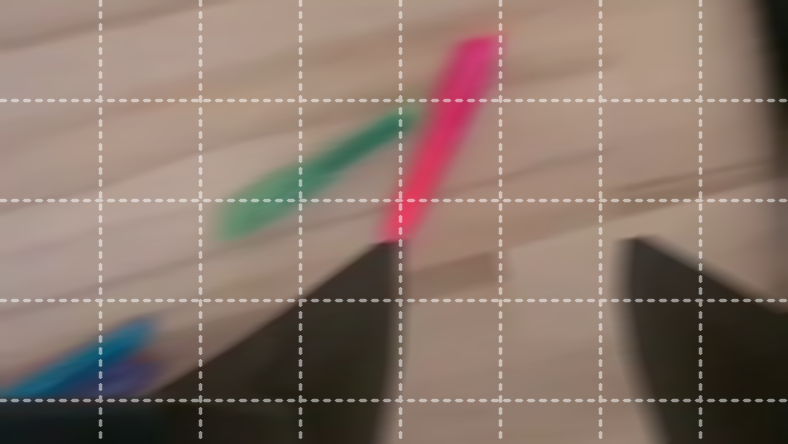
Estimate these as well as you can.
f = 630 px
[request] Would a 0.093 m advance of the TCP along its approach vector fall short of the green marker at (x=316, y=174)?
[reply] Yes.
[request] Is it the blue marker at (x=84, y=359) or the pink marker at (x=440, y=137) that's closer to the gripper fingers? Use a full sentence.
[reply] For the blue marker at (x=84, y=359) versus the pink marker at (x=440, y=137), the item nearer the tool tip is the pink marker.
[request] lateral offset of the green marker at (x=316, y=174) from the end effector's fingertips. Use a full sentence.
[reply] Measured left/right from the fingertips, the green marker at (x=316, y=174) sits 0.065 m to the left.
